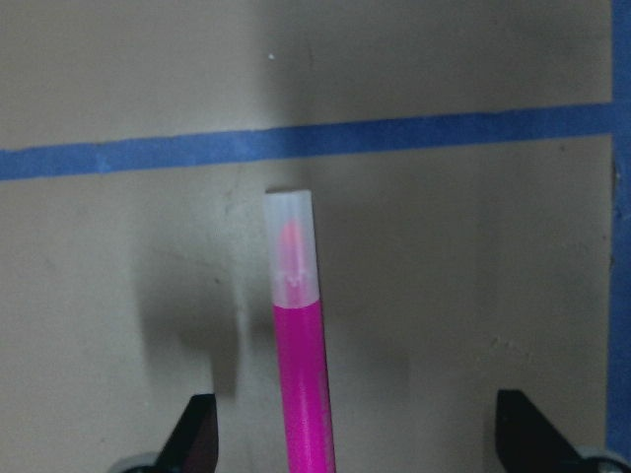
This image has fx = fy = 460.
Centering the claw on the magenta pen means moving it 19 millimeters to the left and 30 millimeters up.
